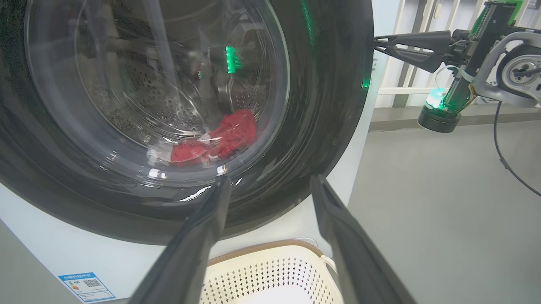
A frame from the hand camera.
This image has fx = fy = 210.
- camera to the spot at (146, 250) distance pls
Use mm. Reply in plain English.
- The estimated depth of the spot at (146, 250) from the camera is 372 mm.
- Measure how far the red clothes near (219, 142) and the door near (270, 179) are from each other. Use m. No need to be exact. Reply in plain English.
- The distance separating the red clothes near (219, 142) and the door near (270, 179) is roughly 0.12 m.
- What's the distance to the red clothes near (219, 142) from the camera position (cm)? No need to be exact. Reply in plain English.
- Seen from the camera, the red clothes near (219, 142) lies at a depth of 37 cm.
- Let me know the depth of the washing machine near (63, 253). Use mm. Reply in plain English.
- Seen from the camera, the washing machine near (63, 253) lies at a depth of 337 mm.
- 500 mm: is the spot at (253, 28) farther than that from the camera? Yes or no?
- No
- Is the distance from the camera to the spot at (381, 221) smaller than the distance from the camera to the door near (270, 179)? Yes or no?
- No
